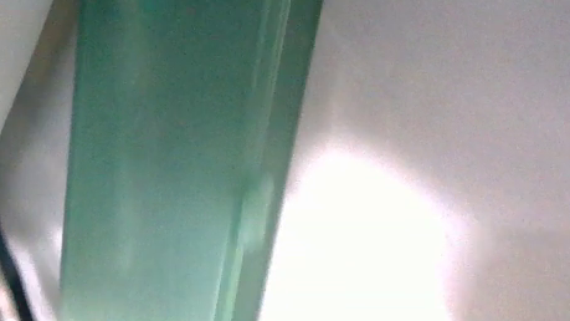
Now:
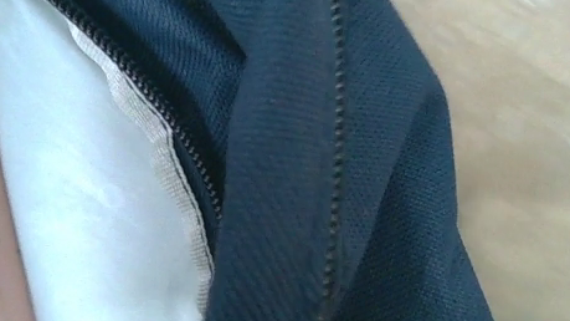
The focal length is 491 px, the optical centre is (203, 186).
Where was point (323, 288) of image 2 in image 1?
moved
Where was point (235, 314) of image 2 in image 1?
moved
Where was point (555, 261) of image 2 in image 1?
out of view
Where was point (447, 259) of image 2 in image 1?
out of view
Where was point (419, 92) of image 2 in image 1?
out of view
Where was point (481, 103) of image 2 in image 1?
out of view
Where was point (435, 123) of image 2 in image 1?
out of view
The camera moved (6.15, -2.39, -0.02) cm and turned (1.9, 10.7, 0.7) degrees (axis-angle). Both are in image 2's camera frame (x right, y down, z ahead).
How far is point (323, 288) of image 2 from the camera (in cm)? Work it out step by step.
In image 1: it moved, so can't triangulate
Depth by eye ≈ 6.8 cm
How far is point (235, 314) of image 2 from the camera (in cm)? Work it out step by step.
In image 1: it moved, so can't triangulate
Depth by eye ≈ 6.6 cm
